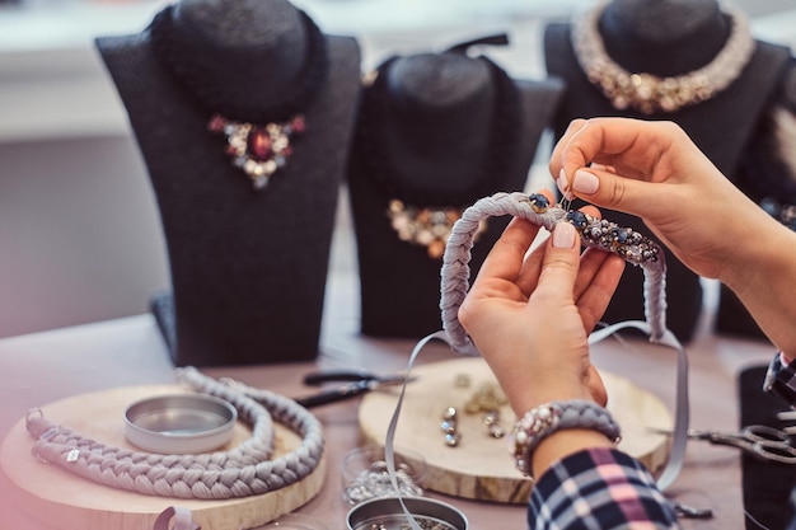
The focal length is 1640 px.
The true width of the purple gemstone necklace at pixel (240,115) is 0.16 m.
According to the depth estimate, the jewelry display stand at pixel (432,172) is 1.53 m from the camera.
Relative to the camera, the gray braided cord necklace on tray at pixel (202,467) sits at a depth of 1.19 m.
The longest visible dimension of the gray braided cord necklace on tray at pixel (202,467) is 0.21 m.
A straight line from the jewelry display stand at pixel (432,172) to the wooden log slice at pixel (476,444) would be 0.33 m long.
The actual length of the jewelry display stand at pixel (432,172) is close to 0.29 m.
